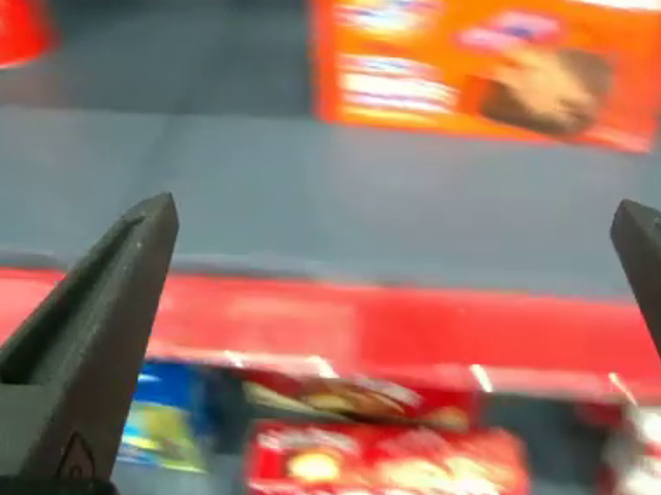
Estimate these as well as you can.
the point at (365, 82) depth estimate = 316 mm.
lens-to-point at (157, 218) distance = 113 mm.
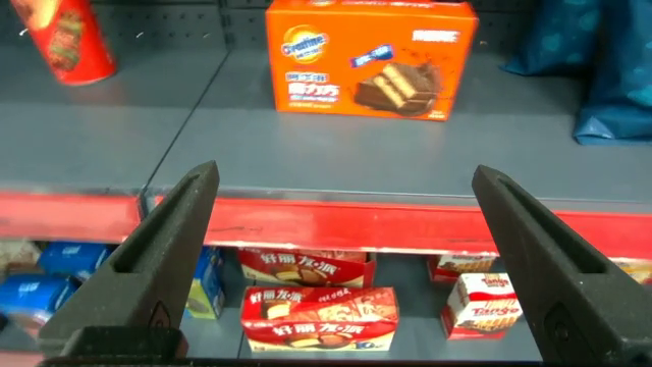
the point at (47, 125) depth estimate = 344 mm.
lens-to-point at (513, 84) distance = 388 mm.
